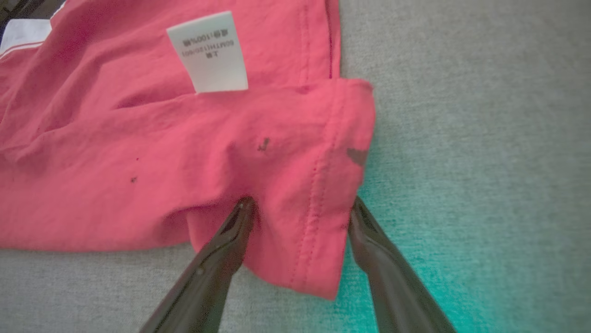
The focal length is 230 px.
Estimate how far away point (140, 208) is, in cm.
10.7
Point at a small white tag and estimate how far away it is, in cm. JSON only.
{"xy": [204, 38], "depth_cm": 9.0}
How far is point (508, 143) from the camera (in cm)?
9.3
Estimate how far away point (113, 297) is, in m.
0.114
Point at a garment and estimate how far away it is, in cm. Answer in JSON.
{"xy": [134, 155], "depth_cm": 11.7}
